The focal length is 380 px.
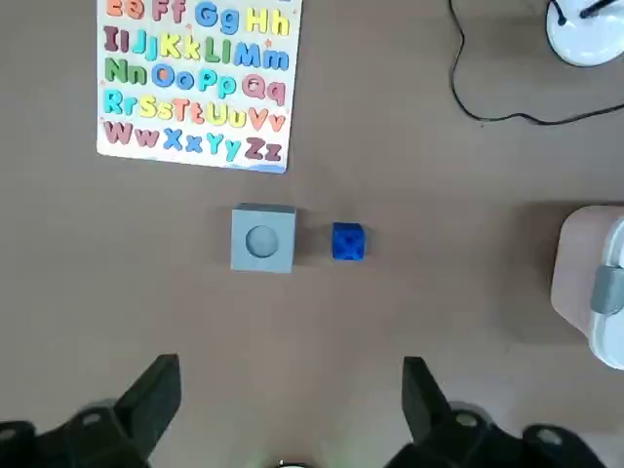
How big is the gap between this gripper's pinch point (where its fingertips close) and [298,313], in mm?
510

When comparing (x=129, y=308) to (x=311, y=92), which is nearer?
(x=311, y=92)

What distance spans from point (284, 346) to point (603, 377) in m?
0.591

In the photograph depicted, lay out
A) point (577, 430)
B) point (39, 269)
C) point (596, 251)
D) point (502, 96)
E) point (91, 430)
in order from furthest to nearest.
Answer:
point (577, 430) → point (39, 269) → point (502, 96) → point (596, 251) → point (91, 430)

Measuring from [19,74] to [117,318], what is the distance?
412mm

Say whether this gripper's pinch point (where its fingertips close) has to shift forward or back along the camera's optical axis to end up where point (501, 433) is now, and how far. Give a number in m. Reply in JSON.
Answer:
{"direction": "back", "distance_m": 0.053}

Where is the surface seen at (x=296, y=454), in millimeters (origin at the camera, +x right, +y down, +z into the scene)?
(-32, 415, 723)

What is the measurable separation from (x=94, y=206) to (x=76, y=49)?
23.8 centimetres

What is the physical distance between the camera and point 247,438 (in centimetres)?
71.4

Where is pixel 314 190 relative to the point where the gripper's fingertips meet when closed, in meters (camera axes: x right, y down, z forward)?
(0.010, -0.130, 0.458)

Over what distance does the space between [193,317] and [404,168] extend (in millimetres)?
438

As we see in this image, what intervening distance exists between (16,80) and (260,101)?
37.4 centimetres

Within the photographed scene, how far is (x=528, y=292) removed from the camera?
65.5 centimetres

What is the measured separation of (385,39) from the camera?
22.30 inches

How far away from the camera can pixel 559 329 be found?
0.672 metres

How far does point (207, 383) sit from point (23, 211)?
16.73 inches

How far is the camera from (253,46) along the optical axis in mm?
562

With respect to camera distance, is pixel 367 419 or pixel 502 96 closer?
pixel 502 96

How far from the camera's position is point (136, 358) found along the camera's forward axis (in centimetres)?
67.5

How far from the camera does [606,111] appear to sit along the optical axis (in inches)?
23.31

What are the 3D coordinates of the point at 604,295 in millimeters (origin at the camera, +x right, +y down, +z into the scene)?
(390, 76, 502)

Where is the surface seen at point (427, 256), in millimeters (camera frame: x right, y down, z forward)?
(193, 30, 640)

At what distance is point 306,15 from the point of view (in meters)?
0.558

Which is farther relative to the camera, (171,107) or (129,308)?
(129,308)

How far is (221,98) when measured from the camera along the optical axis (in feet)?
1.895

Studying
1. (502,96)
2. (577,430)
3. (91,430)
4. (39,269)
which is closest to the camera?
(91,430)

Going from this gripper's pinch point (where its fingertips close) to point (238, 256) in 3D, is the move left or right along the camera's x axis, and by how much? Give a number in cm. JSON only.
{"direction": "left", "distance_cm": 10.2}
